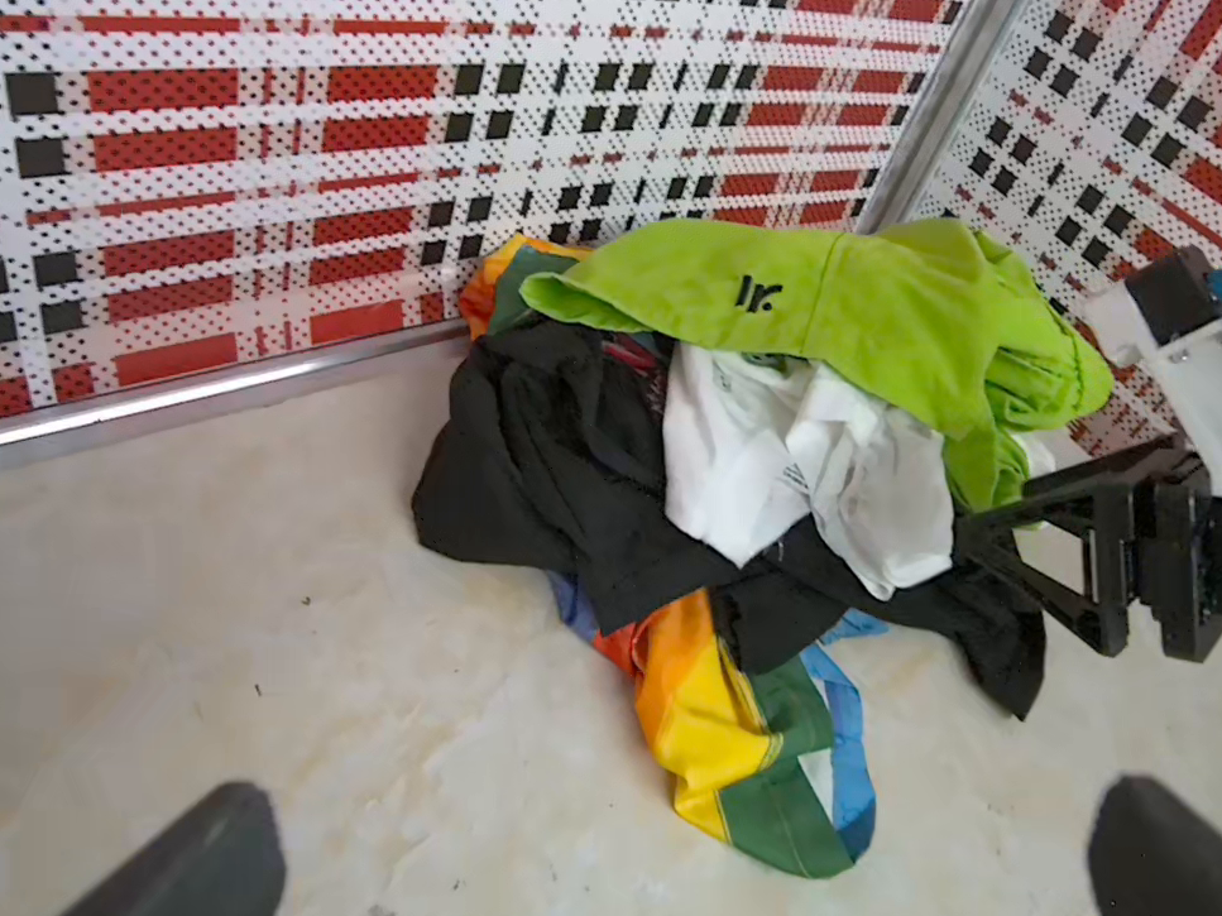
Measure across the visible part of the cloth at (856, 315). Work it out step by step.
Real size ≈ 32.3 cm
Endpoints: (654, 224), (1076, 416)
Size in pixels = sqrt((1076 - 654)^2 + (416 - 224)^2) = 464 px
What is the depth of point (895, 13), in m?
0.747
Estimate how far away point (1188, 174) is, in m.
0.715
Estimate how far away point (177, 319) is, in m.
0.525
